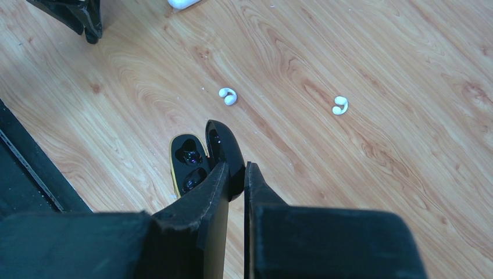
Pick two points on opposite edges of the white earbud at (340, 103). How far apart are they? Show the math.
Real span: about 2.8 cm
Edges: (340, 96), (340, 114)
Span in pixels = 114 - 96 = 18 px
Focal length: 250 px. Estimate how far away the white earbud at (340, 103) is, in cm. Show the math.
Distance from the camera = focal length * real span / span in pixels = 250 * 2.8 / 18 = 38.9 cm
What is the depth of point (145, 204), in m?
0.36
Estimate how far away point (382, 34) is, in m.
0.40
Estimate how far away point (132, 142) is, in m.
0.37
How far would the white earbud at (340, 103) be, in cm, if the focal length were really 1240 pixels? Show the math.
Distance from the camera = focal length * real span / span in pixels = 1240 * 2.8 / 18 = 192.9 cm
